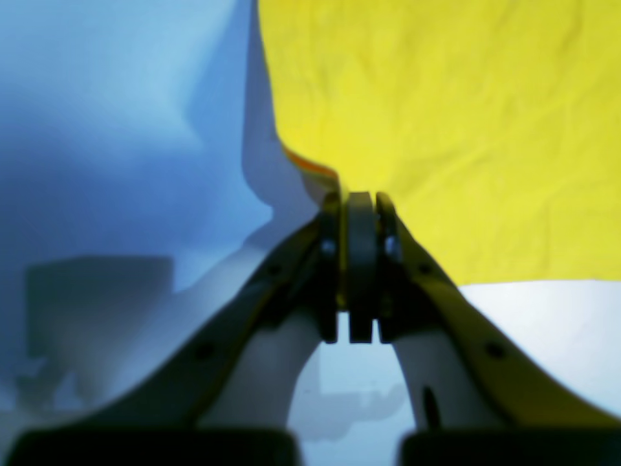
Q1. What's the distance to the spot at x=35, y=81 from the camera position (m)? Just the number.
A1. 0.137

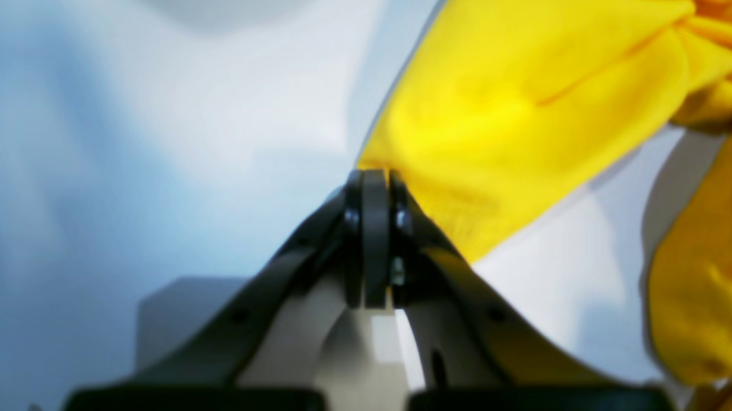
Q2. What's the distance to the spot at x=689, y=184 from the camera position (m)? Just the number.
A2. 0.143

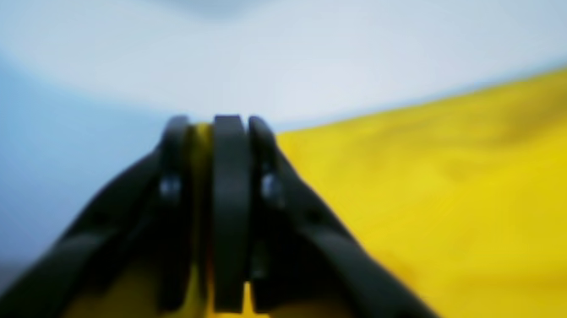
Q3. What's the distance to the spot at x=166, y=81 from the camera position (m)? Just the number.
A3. 0.177

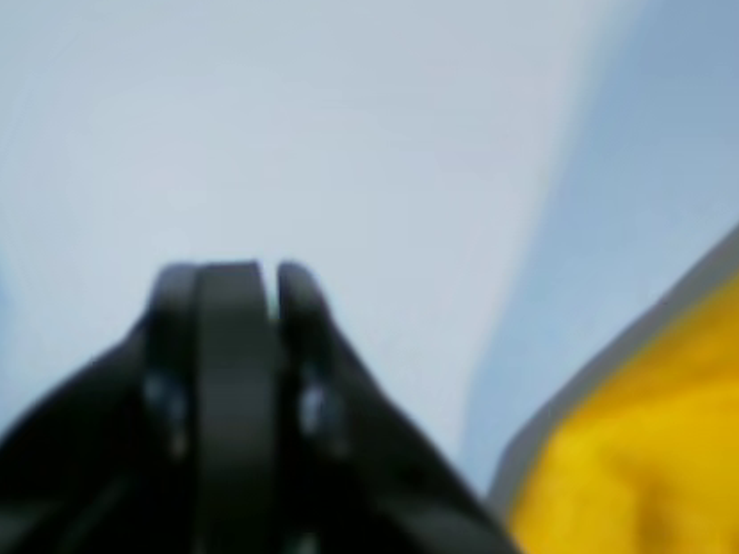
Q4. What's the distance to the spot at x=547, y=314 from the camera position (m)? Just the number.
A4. 0.171

